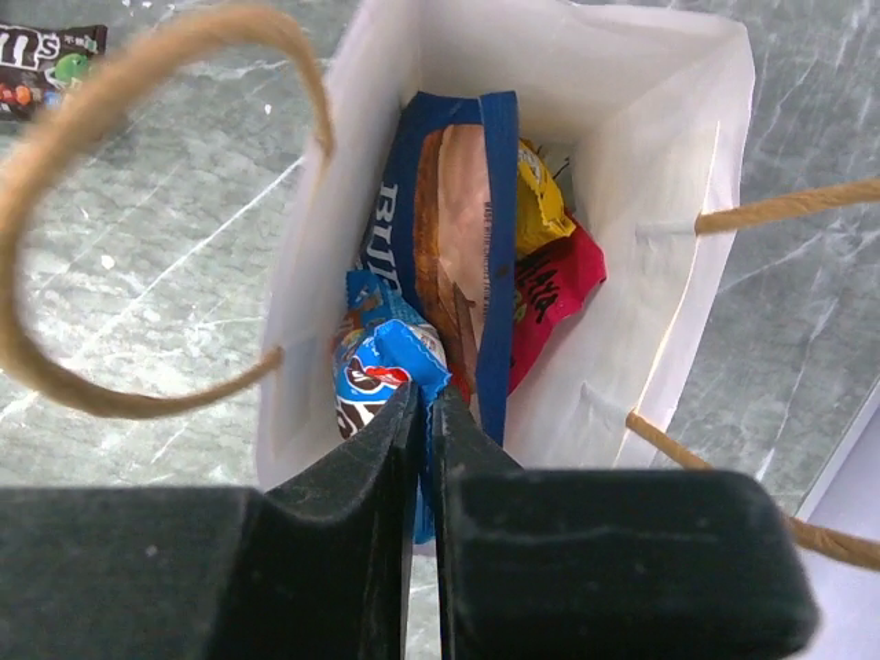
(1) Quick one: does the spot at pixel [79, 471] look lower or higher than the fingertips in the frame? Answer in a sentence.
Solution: The spot at pixel [79, 471] is lower in the frame.
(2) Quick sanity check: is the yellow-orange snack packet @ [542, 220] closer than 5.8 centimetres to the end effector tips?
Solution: nope
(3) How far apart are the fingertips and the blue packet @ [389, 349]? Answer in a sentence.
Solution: The gap between the jaw tips and the blue packet @ [389, 349] is about 1.7 centimetres.
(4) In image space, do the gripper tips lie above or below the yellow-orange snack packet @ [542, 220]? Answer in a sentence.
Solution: In the shot, the gripper tips are below the yellow-orange snack packet @ [542, 220].
